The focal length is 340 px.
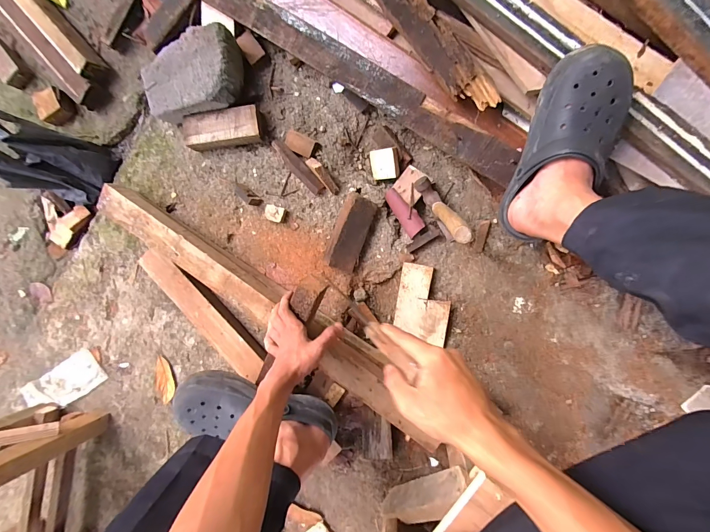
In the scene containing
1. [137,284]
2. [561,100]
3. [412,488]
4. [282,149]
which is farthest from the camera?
[137,284]

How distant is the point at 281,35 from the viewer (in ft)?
2.101

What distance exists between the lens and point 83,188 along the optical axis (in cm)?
78.3

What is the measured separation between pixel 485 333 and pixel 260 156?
0.586m

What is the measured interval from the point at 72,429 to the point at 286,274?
555 mm

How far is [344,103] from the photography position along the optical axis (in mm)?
697

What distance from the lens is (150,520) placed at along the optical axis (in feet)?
1.241

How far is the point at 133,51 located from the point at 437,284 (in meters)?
0.862

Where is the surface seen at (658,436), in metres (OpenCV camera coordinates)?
(0.280, 0.158, 0.316)

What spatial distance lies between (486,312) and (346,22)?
0.606 meters

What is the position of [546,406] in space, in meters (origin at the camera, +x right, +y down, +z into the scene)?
(0.362, 0.266, 0.645)

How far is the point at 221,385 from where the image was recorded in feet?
1.841

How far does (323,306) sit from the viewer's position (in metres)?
0.705

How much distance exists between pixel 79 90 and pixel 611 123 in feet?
3.346

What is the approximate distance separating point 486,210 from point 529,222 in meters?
0.154

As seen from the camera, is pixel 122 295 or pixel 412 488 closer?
pixel 412 488

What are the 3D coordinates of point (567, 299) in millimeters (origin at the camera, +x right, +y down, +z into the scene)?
(387, 61, 624)

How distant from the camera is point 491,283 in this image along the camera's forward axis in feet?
2.125

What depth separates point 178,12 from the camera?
0.711 metres

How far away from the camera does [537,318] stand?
0.637 metres

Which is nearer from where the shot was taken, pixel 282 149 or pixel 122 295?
pixel 282 149

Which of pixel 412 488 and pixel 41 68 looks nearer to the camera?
pixel 412 488

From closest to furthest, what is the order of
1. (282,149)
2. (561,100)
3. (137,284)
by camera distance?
(561,100) → (282,149) → (137,284)
